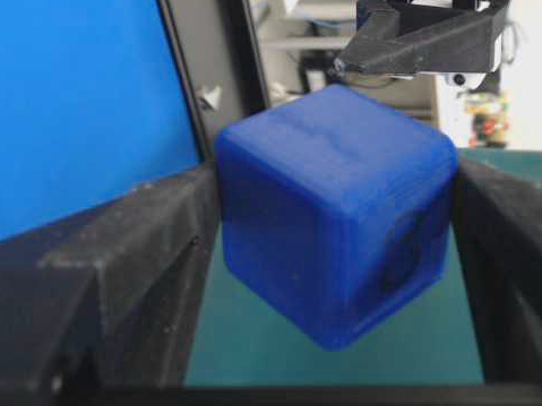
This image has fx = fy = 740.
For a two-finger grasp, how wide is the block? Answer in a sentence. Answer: To grasp the block, the gripper must open about 0.054m.
